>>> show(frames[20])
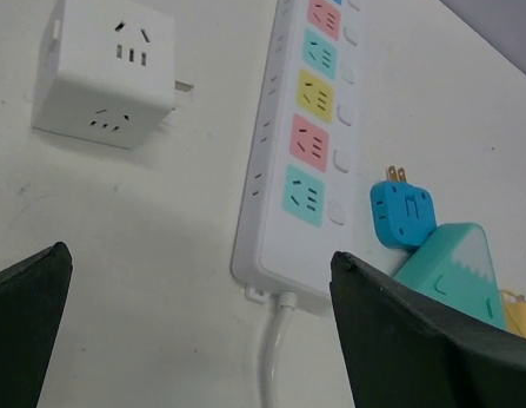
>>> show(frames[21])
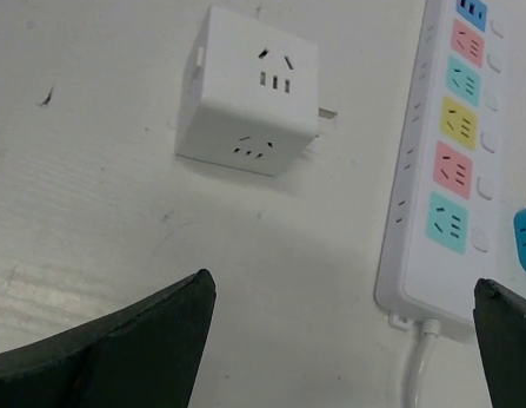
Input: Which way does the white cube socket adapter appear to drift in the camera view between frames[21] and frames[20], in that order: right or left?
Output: left
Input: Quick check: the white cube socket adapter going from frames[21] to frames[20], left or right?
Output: left
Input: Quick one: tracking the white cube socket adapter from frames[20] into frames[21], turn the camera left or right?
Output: right
